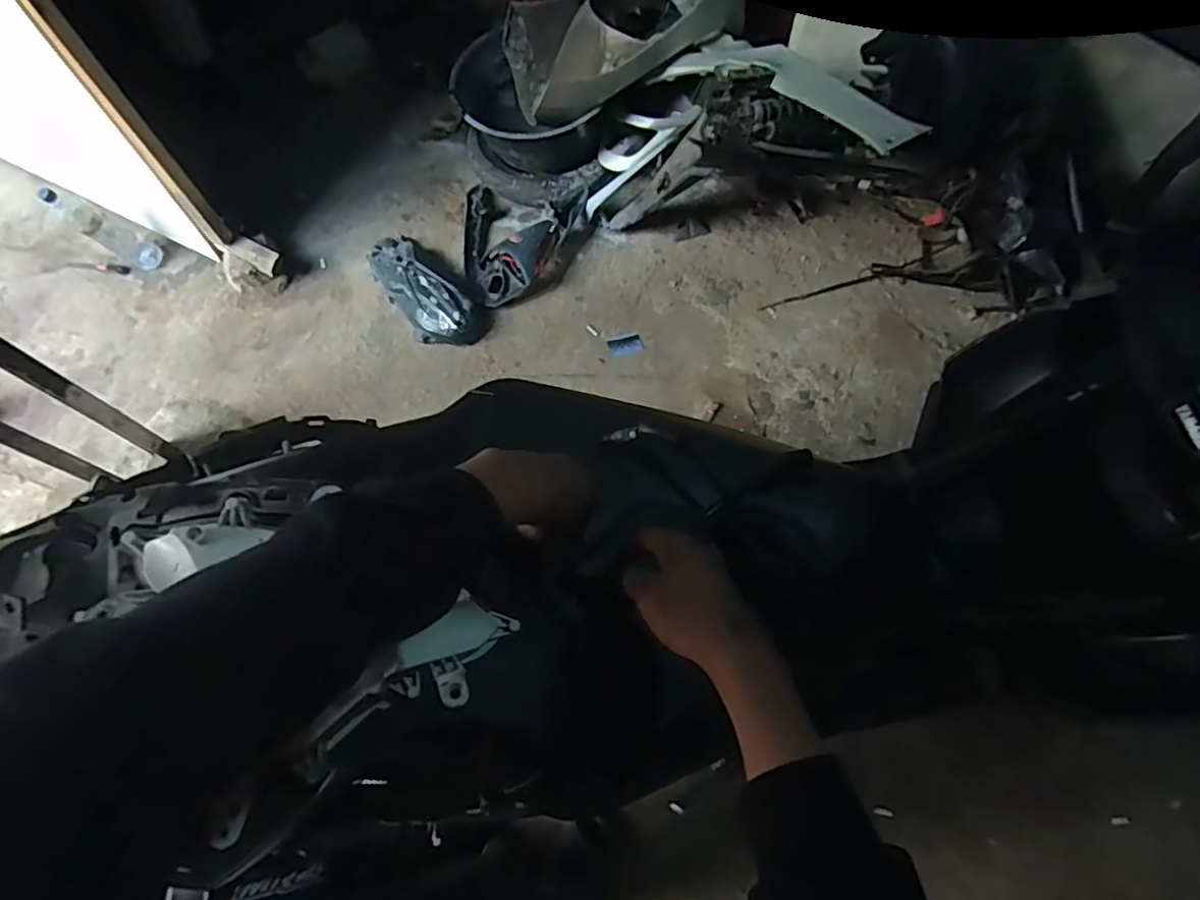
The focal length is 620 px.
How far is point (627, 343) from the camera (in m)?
1.617
